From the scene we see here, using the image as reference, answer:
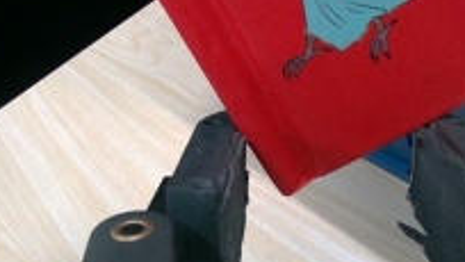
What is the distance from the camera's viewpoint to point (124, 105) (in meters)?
0.385

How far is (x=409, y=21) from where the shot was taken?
85 millimetres

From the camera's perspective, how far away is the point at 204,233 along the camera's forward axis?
7.4 cm

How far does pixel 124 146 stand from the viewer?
1.150 feet

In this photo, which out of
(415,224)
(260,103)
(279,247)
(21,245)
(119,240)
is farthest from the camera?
(21,245)

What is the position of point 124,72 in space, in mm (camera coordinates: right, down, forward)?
(-88, -49, 421)

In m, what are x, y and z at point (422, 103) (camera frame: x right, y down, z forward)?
(0.035, -0.005, 0.089)

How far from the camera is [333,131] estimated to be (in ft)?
0.300

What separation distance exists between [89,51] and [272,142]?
40.4 cm

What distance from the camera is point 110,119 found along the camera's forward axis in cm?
38.0

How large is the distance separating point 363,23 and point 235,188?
36mm

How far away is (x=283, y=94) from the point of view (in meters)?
0.090

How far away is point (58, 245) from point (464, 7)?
11.13 inches

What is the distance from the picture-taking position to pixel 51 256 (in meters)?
0.305

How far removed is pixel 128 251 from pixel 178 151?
0.261m

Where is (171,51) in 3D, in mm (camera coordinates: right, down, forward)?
(-48, -66, 414)

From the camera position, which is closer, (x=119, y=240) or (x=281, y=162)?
(x=119, y=240)

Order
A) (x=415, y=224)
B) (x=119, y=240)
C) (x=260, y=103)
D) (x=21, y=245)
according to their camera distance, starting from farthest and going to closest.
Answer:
(x=21, y=245) > (x=415, y=224) > (x=260, y=103) > (x=119, y=240)

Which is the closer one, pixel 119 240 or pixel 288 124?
pixel 119 240

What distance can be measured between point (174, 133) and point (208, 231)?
0.269 m

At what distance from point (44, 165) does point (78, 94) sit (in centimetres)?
7.5

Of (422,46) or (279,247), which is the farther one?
(279,247)

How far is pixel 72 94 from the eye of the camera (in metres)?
0.425
